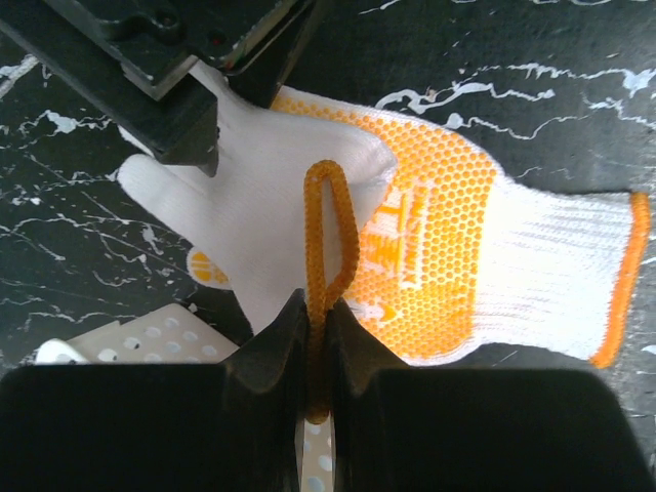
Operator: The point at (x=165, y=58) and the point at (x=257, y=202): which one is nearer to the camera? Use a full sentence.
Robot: Looking at the point at (x=165, y=58) and the point at (x=257, y=202), the camera sits closer to the point at (x=165, y=58).
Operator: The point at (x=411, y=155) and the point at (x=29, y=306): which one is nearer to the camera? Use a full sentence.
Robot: Looking at the point at (x=411, y=155) and the point at (x=29, y=306), the camera sits closer to the point at (x=411, y=155).
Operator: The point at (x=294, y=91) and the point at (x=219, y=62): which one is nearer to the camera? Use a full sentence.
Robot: Looking at the point at (x=294, y=91) and the point at (x=219, y=62), the camera sits closer to the point at (x=219, y=62).
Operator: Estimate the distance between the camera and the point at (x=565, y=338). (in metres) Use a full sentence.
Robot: Judging by eye, the point at (x=565, y=338) is 0.177 metres from the camera.
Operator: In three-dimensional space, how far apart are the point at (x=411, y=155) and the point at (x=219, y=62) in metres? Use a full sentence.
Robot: From the point at (x=411, y=155) to the point at (x=219, y=62) it is 0.116 metres.
